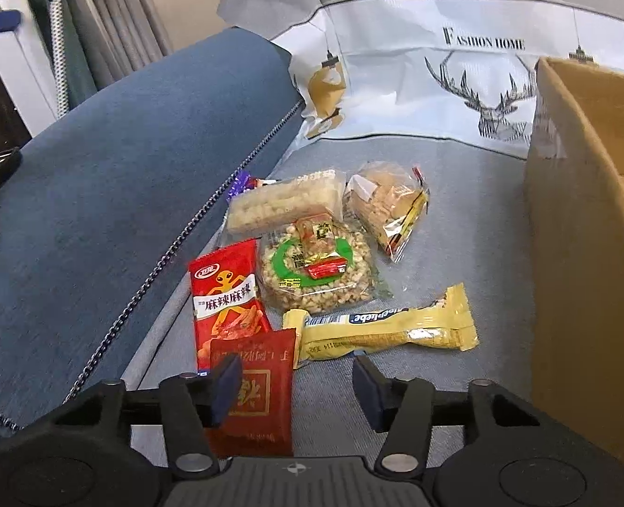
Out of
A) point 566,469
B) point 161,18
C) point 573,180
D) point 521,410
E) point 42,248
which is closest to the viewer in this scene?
point 566,469

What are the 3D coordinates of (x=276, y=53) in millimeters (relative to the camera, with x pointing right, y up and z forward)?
(-44, 269, 410)

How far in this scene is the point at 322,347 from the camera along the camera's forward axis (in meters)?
0.211

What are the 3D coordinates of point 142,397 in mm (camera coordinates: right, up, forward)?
(-46, -39, 81)

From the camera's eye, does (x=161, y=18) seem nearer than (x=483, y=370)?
No

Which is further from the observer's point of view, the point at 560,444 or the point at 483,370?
the point at 483,370

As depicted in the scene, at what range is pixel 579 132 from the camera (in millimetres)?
135

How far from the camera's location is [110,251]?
0.221 m

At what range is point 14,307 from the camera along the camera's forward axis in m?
0.153

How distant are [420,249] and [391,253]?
2.8 centimetres

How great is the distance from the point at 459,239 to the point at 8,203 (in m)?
0.339

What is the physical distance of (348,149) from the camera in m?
0.390

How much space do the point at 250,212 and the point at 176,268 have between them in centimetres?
8.3

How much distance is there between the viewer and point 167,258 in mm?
277

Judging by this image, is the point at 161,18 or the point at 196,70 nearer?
the point at 196,70

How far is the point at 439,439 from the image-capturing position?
0.534 feet

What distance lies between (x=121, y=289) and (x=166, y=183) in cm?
9.5

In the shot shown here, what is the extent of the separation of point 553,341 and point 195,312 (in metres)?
0.247

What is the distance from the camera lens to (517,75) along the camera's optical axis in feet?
1.312

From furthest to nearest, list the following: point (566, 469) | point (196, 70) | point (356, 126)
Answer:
point (356, 126)
point (196, 70)
point (566, 469)

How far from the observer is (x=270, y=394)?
0.189 metres

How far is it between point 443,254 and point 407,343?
84 mm

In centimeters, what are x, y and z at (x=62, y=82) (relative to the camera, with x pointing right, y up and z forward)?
(-46.8, 34.2, 48.2)
